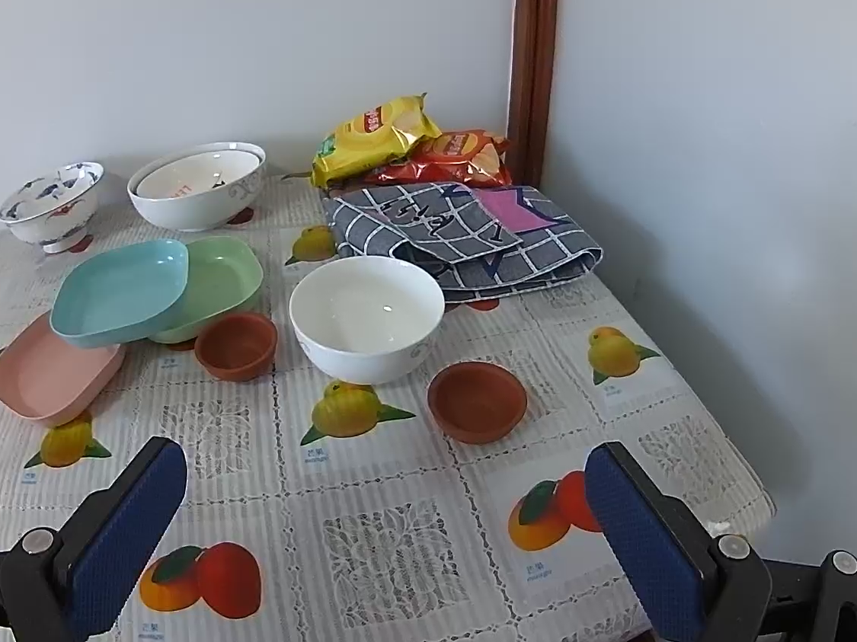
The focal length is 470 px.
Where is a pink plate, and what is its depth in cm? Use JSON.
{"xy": [44, 379], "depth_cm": 36.3}
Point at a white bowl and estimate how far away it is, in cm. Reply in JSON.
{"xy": [366, 317], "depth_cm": 40.9}
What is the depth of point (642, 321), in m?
0.590
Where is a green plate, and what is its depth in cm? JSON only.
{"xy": [222, 269], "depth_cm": 49.9}
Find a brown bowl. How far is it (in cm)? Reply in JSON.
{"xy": [476, 400], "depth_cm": 34.8}
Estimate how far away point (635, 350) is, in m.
0.397
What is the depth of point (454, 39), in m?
0.664
